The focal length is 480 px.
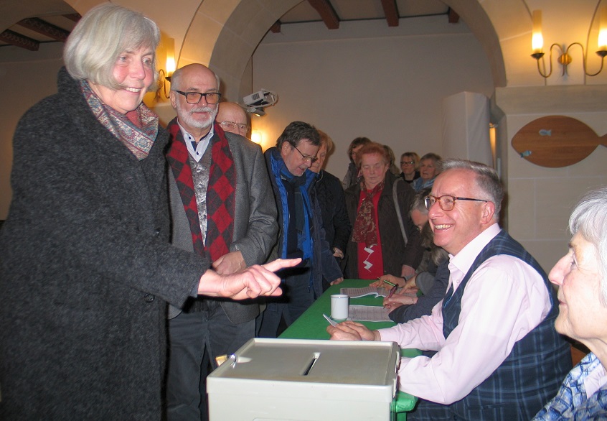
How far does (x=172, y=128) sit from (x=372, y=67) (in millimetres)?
6965

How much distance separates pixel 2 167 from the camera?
949cm

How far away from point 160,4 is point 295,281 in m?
2.76

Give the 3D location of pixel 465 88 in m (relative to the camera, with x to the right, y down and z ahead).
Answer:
(2.76, -2.09, 8.26)

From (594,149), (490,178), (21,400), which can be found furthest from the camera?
(594,149)

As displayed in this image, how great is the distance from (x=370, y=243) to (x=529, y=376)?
2381mm

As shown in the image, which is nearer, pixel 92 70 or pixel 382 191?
pixel 92 70

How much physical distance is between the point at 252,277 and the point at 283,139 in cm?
220

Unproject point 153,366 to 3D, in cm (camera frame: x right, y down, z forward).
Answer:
(-39, 40, 126)

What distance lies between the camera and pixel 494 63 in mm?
4211

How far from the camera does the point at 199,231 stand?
2043 millimetres

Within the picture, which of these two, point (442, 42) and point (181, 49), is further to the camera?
point (442, 42)

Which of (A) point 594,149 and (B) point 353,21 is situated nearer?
(A) point 594,149

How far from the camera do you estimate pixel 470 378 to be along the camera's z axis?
145 cm

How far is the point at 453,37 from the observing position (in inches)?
324

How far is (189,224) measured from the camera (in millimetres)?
2020

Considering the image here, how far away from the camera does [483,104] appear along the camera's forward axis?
14.6 ft

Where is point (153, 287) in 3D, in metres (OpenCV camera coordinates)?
(-0.34, 0.18, 1.11)

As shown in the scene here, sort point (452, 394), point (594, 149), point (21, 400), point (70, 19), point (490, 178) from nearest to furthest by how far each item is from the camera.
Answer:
1. point (21, 400)
2. point (452, 394)
3. point (490, 178)
4. point (594, 149)
5. point (70, 19)

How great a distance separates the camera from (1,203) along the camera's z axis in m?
9.48

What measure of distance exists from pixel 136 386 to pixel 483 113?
4097 mm

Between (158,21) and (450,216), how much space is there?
338 centimetres

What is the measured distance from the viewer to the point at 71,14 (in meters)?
7.58
